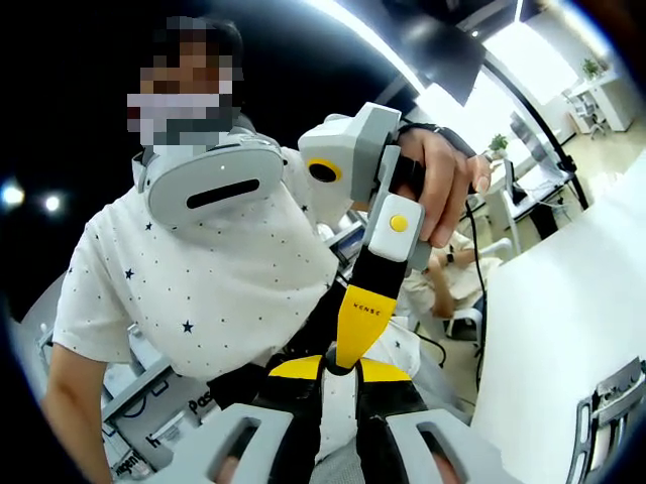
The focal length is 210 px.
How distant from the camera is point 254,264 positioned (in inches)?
8.60

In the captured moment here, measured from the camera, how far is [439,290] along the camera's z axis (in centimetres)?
78.0

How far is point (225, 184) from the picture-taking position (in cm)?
16.6

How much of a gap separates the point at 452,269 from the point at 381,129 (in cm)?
95.2

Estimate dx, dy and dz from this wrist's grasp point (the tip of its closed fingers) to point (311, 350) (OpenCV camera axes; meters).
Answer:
(-0.028, 0.043, 0.096)

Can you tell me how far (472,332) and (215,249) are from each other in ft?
3.61

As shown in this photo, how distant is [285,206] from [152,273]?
179 millimetres

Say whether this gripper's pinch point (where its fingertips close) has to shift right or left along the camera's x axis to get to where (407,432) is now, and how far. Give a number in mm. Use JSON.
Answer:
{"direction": "right", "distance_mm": 18}

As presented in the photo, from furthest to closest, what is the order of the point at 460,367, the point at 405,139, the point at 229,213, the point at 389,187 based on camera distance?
the point at 460,367
the point at 229,213
the point at 405,139
the point at 389,187

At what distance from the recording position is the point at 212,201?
17.1 centimetres

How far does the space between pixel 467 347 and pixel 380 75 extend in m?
3.80

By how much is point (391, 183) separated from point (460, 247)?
973mm

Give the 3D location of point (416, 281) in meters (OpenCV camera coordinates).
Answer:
(0.377, 0.116, 0.913)

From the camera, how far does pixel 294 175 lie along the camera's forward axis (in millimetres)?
320

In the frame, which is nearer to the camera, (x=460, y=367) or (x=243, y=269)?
(x=243, y=269)

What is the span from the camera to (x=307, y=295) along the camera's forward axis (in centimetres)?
23.7

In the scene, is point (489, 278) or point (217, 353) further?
point (489, 278)

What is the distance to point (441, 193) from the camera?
4.35 inches

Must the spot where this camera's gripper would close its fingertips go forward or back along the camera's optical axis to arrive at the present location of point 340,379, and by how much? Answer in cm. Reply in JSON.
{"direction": "forward", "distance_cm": 9.1}

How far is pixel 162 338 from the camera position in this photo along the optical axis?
15.5 cm

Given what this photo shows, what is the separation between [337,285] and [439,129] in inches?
8.98

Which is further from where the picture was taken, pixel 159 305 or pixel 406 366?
pixel 406 366

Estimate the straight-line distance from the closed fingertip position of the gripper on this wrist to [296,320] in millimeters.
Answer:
103

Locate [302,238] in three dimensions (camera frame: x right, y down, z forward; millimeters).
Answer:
(-38, -22, 263)

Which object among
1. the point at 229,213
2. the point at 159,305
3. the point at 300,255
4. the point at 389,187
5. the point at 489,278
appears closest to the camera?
the point at 389,187

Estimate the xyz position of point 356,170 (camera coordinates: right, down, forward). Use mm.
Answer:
(17, -60, 141)

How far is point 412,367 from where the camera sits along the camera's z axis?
0.29 m
